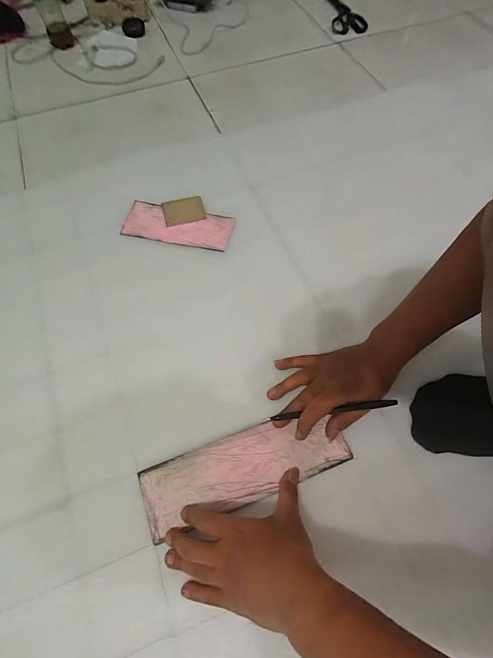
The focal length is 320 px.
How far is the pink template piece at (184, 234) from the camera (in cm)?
54.3
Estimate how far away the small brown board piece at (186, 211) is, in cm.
55.7
